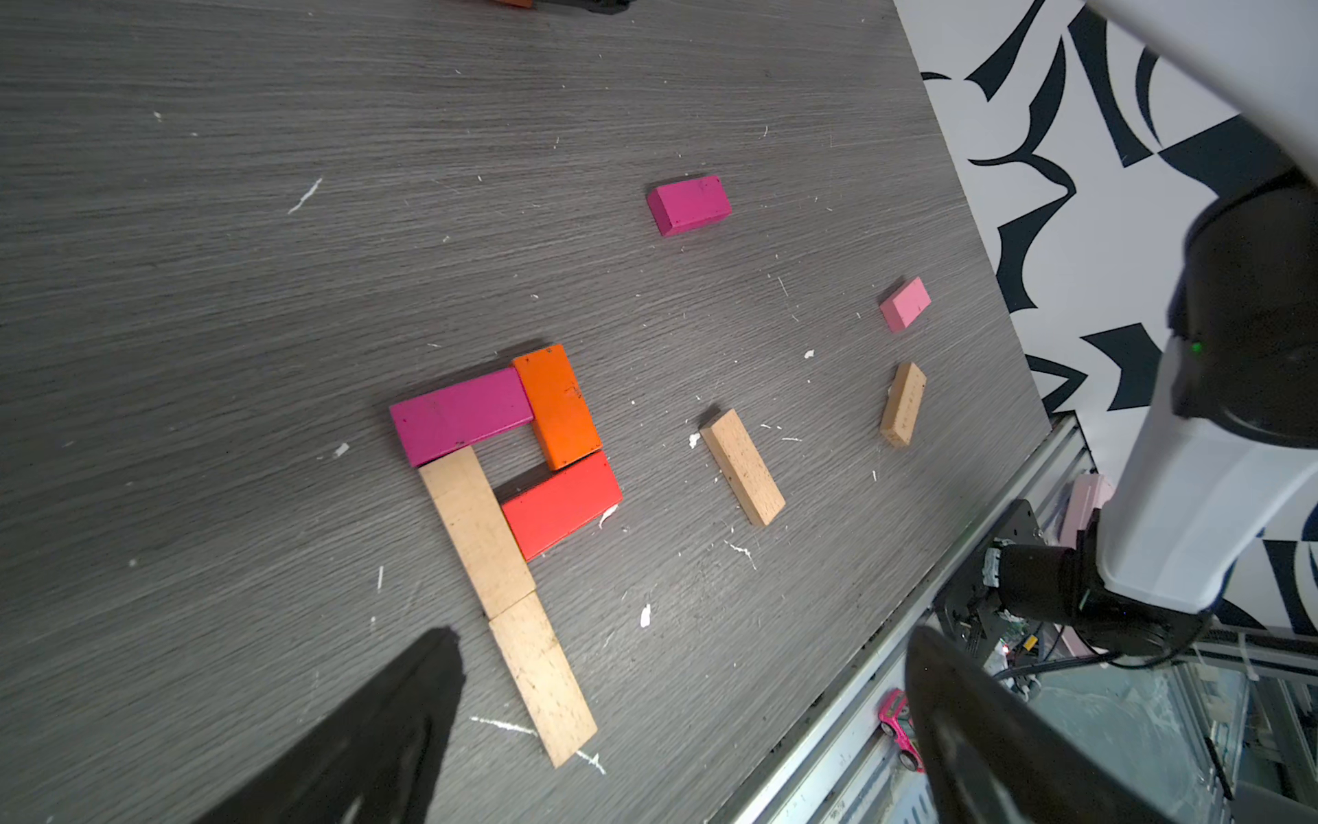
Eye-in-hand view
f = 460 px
**Give the true size of the orange bar near (557,406) along its longest axis. Tell me briefly.**
Roughly 6.1 centimeters.

**I'd like to know the width of the orange bar near (557,406). Tell me briefly.**
My estimate is 2.8 centimeters.

**Tell me the distance between the magenta bar near (462,415) and the orange bar near (557,406). Tell me briefly.**
Estimated: 4.8 centimeters.

**What's the z-distance of the red bar near (560,504) from the camera? Tell me briefly.**
It's roughly 24.2 centimeters from the lens.

